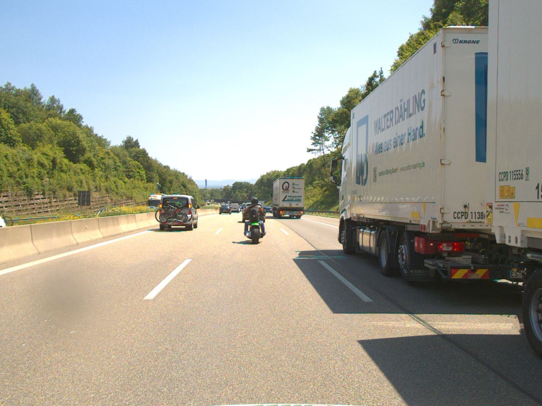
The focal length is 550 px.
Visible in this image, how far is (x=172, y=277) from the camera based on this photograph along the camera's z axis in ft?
36.2

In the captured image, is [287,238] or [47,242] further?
[287,238]

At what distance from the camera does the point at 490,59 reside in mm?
7594

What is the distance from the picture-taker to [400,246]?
10.7 m

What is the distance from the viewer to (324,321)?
23.6 ft

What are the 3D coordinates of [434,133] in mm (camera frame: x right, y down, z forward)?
(2554, -1040, 8656)

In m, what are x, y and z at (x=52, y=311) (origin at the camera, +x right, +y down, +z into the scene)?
(-3.02, 1.44, 7.61)

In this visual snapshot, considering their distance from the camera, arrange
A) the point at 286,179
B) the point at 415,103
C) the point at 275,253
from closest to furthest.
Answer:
the point at 415,103 < the point at 275,253 < the point at 286,179

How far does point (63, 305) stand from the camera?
8.08 metres

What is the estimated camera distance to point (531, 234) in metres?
5.74

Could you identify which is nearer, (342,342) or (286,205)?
(342,342)

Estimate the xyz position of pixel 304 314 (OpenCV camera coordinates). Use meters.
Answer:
(0.46, 1.47, 7.62)

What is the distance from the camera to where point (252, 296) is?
8.94 m

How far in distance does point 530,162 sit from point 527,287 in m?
1.65

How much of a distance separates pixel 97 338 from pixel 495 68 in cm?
611

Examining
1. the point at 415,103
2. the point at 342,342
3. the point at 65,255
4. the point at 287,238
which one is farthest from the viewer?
the point at 287,238

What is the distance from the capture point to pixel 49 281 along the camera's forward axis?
1054 cm

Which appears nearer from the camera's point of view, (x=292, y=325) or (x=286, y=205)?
(x=292, y=325)

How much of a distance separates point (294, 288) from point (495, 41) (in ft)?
16.1

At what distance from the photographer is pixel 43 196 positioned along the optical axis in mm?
78106

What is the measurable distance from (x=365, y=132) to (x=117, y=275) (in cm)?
674

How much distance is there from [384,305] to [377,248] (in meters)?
4.35

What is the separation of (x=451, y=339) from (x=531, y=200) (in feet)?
5.66
